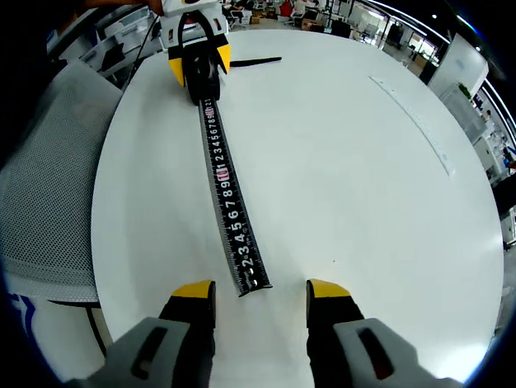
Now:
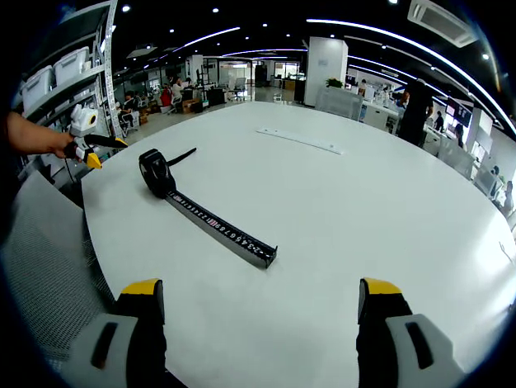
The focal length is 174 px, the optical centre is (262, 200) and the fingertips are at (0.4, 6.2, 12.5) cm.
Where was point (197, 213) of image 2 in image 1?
[215, 147]
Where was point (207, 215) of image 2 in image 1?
[225, 157]
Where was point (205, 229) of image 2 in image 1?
[209, 173]
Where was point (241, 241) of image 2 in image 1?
[233, 218]
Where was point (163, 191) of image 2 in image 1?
[198, 96]
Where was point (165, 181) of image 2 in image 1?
[205, 83]
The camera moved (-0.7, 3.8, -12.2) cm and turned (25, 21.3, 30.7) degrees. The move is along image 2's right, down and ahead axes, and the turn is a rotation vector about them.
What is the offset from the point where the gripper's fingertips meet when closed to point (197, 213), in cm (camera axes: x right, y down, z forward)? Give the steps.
In image 1: (215, 147)
Lens distortion: small
Corrected for the turn = (215, 147) rotated by (-25, -21.3, -30.7) degrees = (132, 277)
Disparity in x = 132 - 197 = -65 px
Pixels from centre = 132 - 262 = -130 px
Depth = (focal length × move right - pixels from centre × move ahead) / disparity = (174 × (-0.7) - (-130) × (-12.2)) / (-65) = (-121.8 - 1586) / (-65) = -1707.8 / (-65) = 26.3 cm
Right of the camera ≈ -10.3 cm
Down from the camera ≈ 2.0 cm
Offset = (right, down, depth) - fingertips = (-10.3, 2.0, 26.3) - (0.4, 6.2, 12.5) = (-10.7, -4.2, 13.8) cm
Between the fingers? no
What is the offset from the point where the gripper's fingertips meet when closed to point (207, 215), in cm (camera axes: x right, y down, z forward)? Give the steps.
In image 1: (225, 157)
Lens distortion: small
Corrected for the turn = (225, 157) rotated by (-25, -21.3, -30.7) degrees = (150, 281)
Disparity in y = 281 - 215 = 66 px
Pixels from centre = 281 - 200 = 81 px
Depth = (focal length × move down - pixels from centre × move ahead) / disparity = (174 × 3.8 - 81 × (-12.2)) / 66 = (661.2 - (-988.2)) / 66 = 1649.4 / 66 = 25.0 cm
Right of the camera ≈ -8.2 cm
Down from the camera ≈ 2.1 cm
Offset = (right, down, depth) - fingertips = (-8.2, 2.1, 25.0) - (0.4, 6.2, 12.5) = (-8.6, -4.1, 12.5) cm
Between the fingers? no
